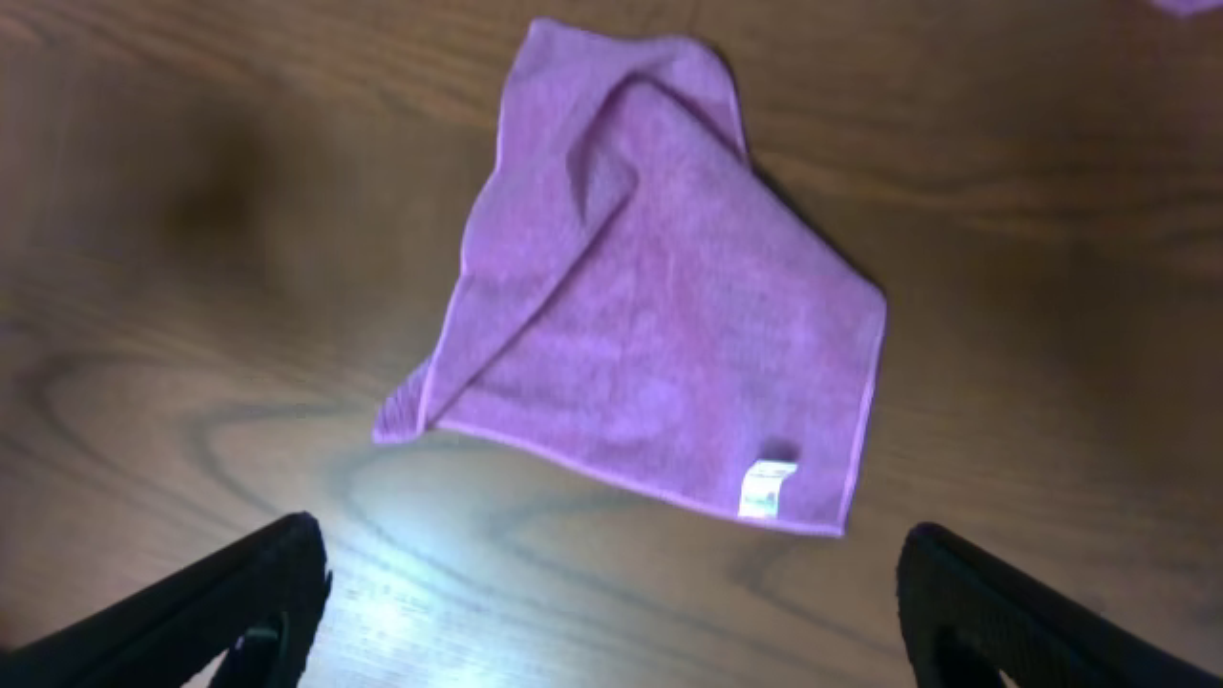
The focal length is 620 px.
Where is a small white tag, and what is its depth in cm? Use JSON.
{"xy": [771, 471], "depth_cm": 32.5}
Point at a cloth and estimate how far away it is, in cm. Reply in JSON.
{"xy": [656, 352], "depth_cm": 34.3}
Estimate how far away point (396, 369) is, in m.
0.361
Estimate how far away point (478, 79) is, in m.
0.379
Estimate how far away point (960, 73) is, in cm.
35.3
